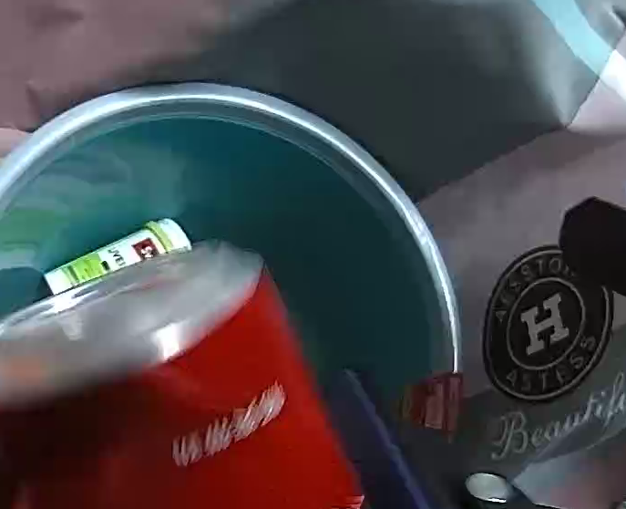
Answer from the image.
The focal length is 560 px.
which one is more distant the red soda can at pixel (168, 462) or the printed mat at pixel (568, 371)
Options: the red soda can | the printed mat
the printed mat

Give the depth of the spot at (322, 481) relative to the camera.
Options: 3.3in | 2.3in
3.3in

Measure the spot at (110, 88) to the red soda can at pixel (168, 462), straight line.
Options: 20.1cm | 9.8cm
20.1cm

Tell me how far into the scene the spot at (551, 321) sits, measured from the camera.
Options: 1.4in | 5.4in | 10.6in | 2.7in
10.6in

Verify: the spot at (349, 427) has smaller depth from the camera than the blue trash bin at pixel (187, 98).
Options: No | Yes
Yes

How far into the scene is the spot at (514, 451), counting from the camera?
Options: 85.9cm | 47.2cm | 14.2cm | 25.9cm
25.9cm

